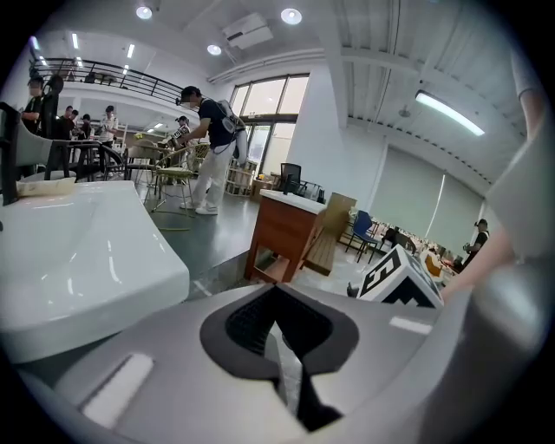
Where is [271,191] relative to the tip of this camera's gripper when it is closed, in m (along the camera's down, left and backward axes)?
(-0.263, 0.010, -0.875)

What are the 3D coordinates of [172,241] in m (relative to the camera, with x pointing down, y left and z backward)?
(0.165, 0.714, -0.796)

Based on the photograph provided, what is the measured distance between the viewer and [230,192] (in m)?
2.98

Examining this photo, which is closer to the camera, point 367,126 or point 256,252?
point 256,252

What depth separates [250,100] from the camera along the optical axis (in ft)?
13.05

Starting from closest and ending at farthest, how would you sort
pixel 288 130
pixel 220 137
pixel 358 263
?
pixel 220 137 < pixel 358 263 < pixel 288 130

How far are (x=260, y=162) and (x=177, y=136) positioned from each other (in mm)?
3285

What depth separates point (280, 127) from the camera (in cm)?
361.6

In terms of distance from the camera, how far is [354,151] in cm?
256.2

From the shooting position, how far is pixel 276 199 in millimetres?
828

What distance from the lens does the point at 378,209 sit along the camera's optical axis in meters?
2.62

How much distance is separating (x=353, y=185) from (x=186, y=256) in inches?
129.54

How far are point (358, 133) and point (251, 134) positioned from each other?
3362 mm

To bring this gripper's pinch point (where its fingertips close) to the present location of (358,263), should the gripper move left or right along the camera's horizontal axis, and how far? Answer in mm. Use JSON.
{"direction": "right", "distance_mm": 1539}

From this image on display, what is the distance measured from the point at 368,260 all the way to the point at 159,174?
3.36m

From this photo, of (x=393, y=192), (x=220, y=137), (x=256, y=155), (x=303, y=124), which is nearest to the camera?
(x=220, y=137)

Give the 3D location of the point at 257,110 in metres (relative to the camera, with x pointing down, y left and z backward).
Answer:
(-3.865, 0.500, -3.879)

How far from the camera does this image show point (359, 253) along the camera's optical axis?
8.012 feet

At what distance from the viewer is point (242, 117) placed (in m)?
4.11

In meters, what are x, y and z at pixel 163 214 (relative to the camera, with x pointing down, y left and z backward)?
(-0.039, 1.109, -1.113)

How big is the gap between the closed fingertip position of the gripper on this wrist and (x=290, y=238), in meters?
0.73

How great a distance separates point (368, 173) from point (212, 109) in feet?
10.35

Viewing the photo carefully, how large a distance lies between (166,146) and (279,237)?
4.872ft

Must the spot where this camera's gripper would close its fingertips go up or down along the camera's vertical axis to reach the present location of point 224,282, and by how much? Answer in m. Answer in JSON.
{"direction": "down", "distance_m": 0.399}

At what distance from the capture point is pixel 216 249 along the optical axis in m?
0.89

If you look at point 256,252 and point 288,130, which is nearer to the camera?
point 256,252

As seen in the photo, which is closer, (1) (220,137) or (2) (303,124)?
(1) (220,137)
